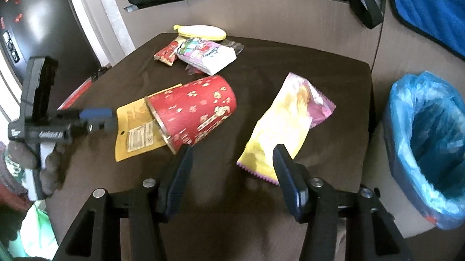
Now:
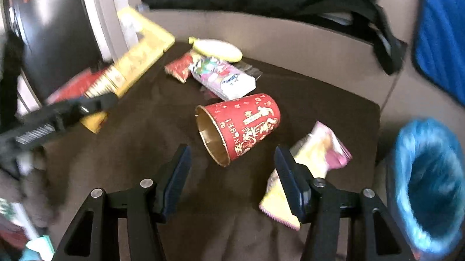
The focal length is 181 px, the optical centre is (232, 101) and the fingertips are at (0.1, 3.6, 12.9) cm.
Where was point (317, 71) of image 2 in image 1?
[299, 38]
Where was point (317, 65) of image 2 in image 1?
[299, 32]
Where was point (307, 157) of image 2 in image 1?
[285, 109]
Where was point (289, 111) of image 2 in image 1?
[272, 77]
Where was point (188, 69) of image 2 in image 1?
[174, 52]
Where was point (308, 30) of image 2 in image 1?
[284, 0]
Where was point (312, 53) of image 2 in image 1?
[292, 22]
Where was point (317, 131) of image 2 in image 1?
[291, 82]
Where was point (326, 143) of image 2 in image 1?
[303, 94]
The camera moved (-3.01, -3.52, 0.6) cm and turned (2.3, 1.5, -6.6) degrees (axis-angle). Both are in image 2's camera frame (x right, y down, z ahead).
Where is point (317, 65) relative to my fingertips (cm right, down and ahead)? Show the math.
Same point in image 1: (299, 32)
Lens distortion: too large to triangulate
Estimated depth ≈ 30.7 cm
Right of the camera ≈ 16.1 cm
Down from the camera ≈ -6.6 cm
Offset = (right, down, depth) - fingertips = (16.1, -6.6, 30.7) - (0.1, 3.6, 12.9) = (16.0, -10.2, 17.8) cm
Between the fingers? no
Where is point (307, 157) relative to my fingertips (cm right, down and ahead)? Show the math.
Same point in image 1: (285, 109)
Lens distortion: too large to triangulate
Estimated depth ≈ 16.3 cm
Right of the camera ≈ 7.5 cm
Down from the camera ≈ 5.6 cm
Offset = (right, down, depth) - fingertips = (7.5, 5.6, 16.3) - (0.1, 3.6, 12.9) = (7.4, 2.0, 3.4) cm
Between the fingers? no
